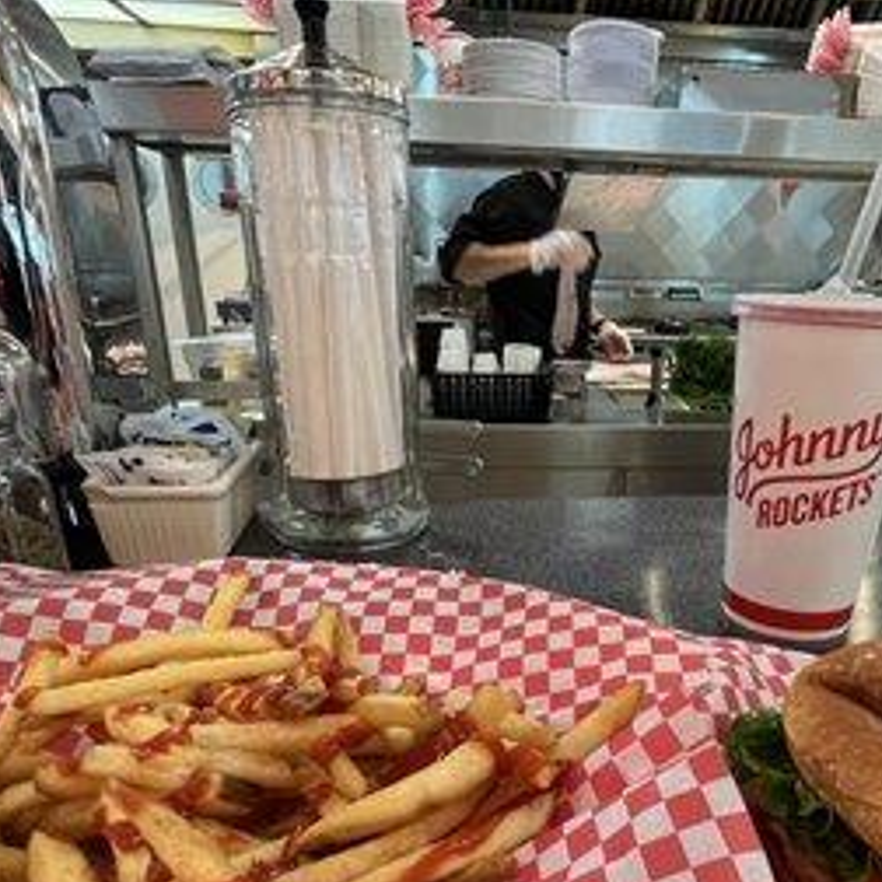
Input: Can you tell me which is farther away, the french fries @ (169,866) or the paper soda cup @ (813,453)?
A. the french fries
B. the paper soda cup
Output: B. the paper soda cup
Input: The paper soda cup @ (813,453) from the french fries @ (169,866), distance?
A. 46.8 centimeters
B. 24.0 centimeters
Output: B. 24.0 centimeters
